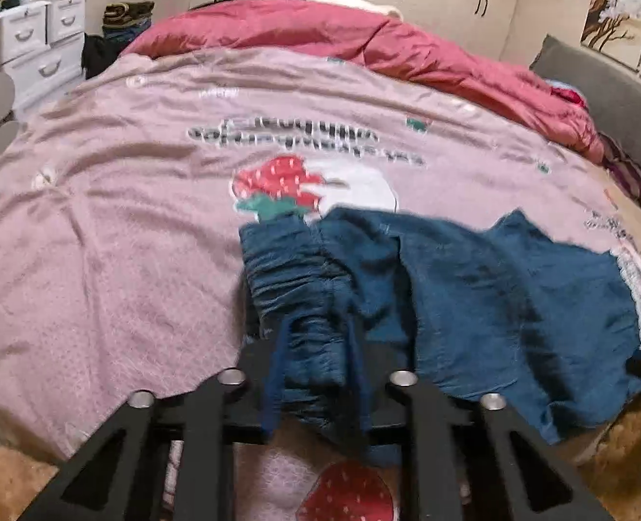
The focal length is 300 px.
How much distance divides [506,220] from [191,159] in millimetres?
308

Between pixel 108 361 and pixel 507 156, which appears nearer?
pixel 108 361

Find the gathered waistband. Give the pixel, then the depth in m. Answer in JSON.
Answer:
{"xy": [297, 280], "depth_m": 0.126}

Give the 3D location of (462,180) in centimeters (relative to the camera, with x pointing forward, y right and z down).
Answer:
(33.0, 17.7, -9.8)

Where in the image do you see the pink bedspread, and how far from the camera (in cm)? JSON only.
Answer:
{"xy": [98, 232], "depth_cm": 16.7}

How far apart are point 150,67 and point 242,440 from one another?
21.31 inches

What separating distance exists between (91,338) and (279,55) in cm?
53.2

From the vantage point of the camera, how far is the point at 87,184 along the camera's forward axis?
0.197m

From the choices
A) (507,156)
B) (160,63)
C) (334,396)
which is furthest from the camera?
(507,156)

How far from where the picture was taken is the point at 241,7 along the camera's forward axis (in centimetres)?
60.0

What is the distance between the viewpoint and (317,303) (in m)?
0.123

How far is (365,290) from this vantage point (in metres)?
0.137

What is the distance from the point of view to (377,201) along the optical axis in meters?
0.260

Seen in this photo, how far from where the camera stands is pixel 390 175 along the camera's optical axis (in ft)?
0.975

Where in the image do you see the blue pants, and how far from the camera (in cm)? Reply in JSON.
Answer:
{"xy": [485, 289], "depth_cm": 16.8}

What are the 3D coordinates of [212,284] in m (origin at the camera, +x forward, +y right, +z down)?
(0.166, -0.063, 0.014)

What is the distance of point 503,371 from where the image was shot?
0.492ft

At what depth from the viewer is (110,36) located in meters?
1.178

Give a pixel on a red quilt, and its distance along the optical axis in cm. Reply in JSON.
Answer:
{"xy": [364, 42], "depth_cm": 66.4}

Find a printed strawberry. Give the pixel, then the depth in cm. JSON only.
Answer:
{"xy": [347, 502], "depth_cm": 11.8}

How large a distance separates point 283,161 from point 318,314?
0.202m

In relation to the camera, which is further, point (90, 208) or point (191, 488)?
point (90, 208)
